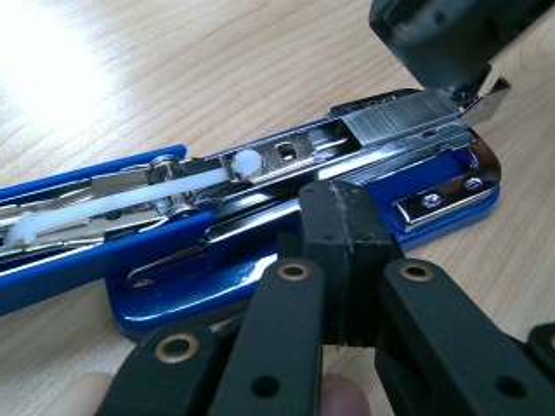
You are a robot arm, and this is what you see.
Which one is more distant from the lens: the spot at [222, 191] or the spot at [479, 163]?
The spot at [479, 163].
camera-to-spot at [299, 16] minus camera-to-spot at [84, 283]?
11.1 cm.
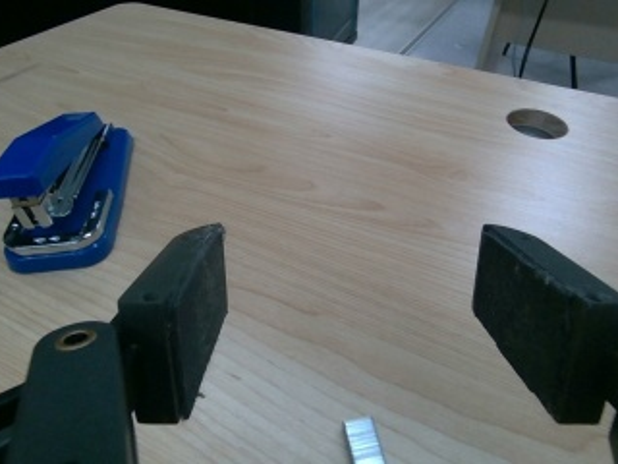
Which one is more distant from the lens: the spot at [153, 60] or the spot at [456, 260]?
The spot at [153, 60].
camera-to-spot at [20, 66] minus camera-to-spot at [586, 261]?
19.3 cm.
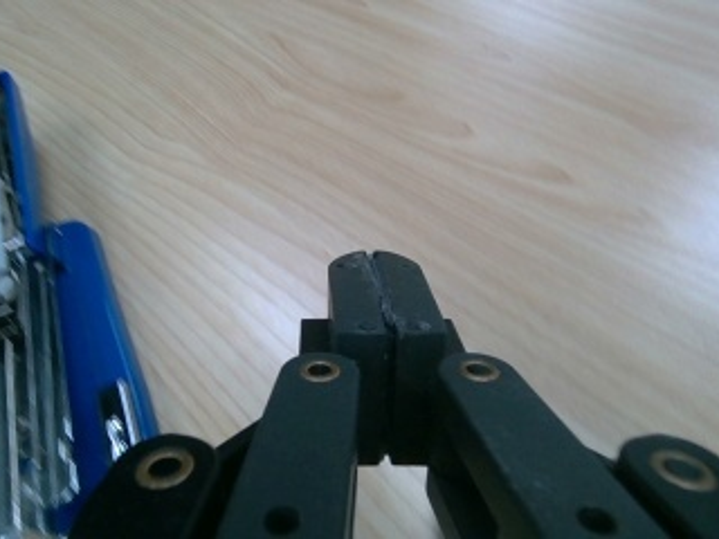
Which one is more distant from the lens: the spot at [19, 302] or the spot at [221, 93]?
The spot at [221, 93].
camera-to-spot at [131, 64] minus camera-to-spot at [19, 126]?
7.9 cm.
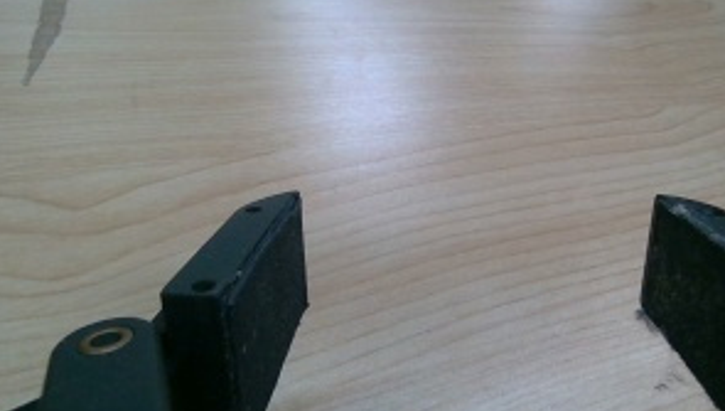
Which one is more distant from the lens: the spot at [691, 296] or the spot at [600, 311]?
The spot at [600, 311].
camera-to-spot at [426, 222] minus camera-to-spot at [441, 316]?
2.3 cm.
